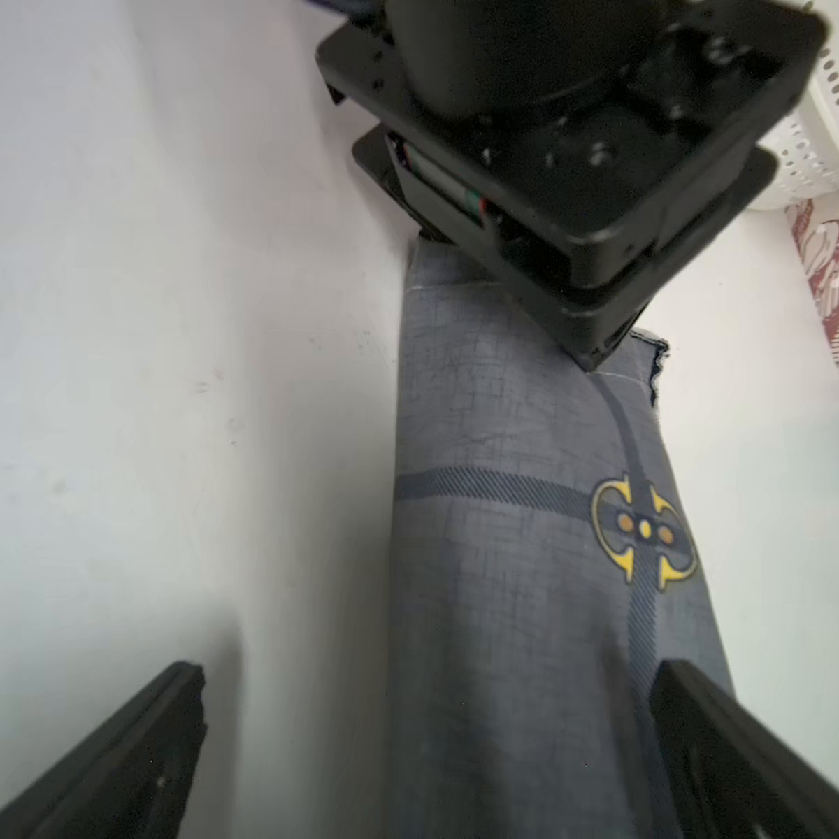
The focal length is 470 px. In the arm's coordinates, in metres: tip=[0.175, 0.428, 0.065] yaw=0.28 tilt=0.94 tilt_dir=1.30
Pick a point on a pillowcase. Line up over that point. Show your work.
Pillowcase: at (517, 507)
Spot straight below the gripper: (320, 647)
Error right in the picture ≈ 0.033 m
Error up in the picture ≈ 0.035 m
Picture right, in the arm's axes = (cos(yaw), sin(yaw)) = (cos(0.28), sin(0.28)) = (0.961, 0.276)
Picture up, in the arm's axes = (-sin(yaw), cos(yaw)) = (-0.276, 0.961)
Move = error right · picture right + error up · picture up = 0.033 · (0.961, 0.276) + 0.035 · (-0.276, 0.961) = (0.022, 0.043) m
Target = tip + move = (0.175, 0.428) + (0.022, 0.043) = (0.197, 0.471) m
Distance to move = √(0.022² + 0.043²) = 0.048 m
Lined up already (within 0.02 m)? 0.048 ≥ 0.02, so no
